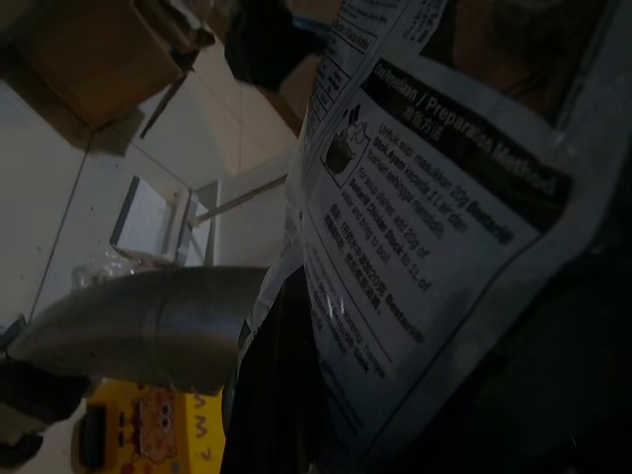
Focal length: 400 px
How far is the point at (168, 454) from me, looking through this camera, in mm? Roughly 626mm
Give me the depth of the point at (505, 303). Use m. Roughly 0.07m
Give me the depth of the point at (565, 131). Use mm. Roughly 63mm
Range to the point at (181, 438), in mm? Roughly 617mm
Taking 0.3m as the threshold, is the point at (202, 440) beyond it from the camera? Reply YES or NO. YES
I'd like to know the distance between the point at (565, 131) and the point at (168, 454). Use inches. Roughly 29in
